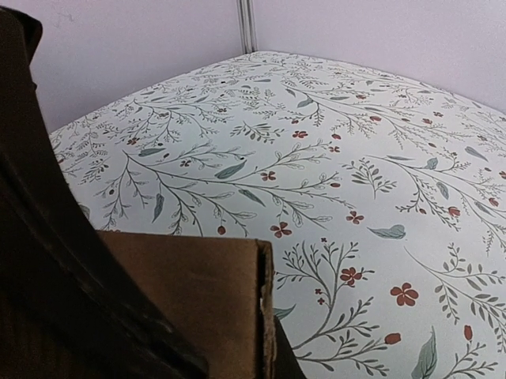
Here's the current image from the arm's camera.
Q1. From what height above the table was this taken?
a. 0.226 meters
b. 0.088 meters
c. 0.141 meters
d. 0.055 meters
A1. c. 0.141 meters

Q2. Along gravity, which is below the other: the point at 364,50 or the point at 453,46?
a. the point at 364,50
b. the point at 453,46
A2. a. the point at 364,50

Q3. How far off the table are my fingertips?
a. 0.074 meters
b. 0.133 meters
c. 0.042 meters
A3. c. 0.042 meters

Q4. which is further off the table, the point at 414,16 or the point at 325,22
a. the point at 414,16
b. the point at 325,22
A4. a. the point at 414,16

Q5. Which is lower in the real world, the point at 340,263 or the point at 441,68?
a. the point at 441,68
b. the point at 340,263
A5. b. the point at 340,263

